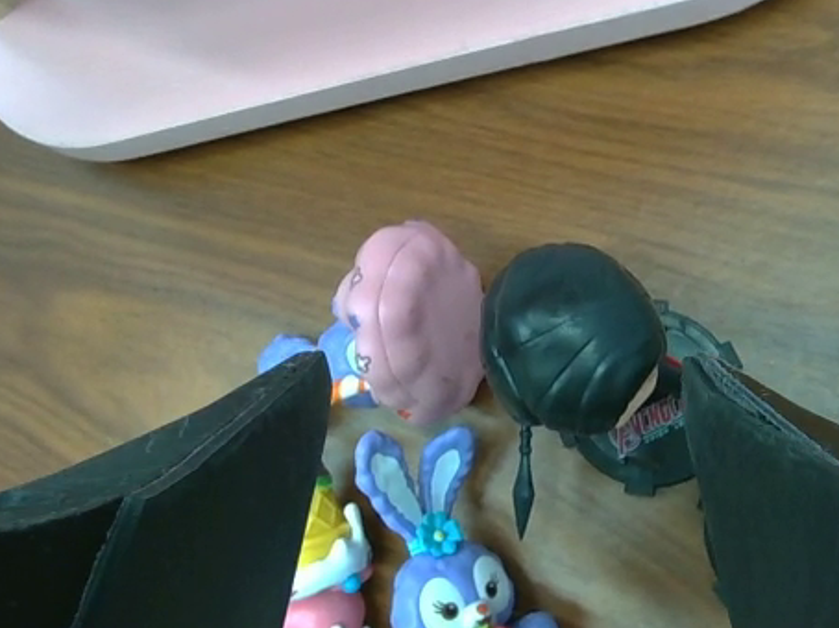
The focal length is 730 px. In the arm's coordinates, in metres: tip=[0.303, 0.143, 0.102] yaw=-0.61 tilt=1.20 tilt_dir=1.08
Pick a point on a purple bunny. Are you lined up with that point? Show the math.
Purple bunny: pixel (453, 591)
Spot straight below the gripper: (501, 366)
Offset right in the image ≈ -0.035 m
Offset up in the image ≈ -0.050 m
Image right, in the arm's axes = (cos(yaw), sin(yaw)) = (cos(-0.61), sin(-0.61)) = (0.820, -0.573)
Image up, in the arm's axes = (-sin(yaw), cos(yaw)) = (0.573, 0.820)
Move = offset right · image right + offset up · image up = -0.035 · (0.820, -0.573) + (-0.050) · (0.573, 0.820) = (-0.057, -0.021) m
Target = tip + move = (0.303, 0.143) + (-0.057, -0.021) = (0.246, 0.122) m
Distance to move = √((-0.057)² + (-0.021)²) = 0.061 m
Lined up (within 0.02 m)? 0.061 ≥ 0.02, so no
